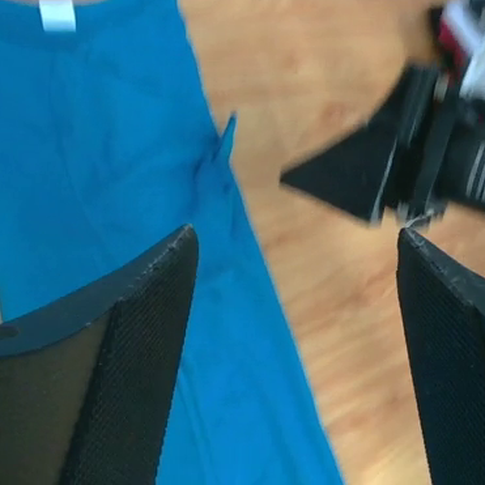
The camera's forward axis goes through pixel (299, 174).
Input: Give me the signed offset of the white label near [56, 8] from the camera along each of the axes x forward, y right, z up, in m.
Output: (0.426, -0.204, 0.140)
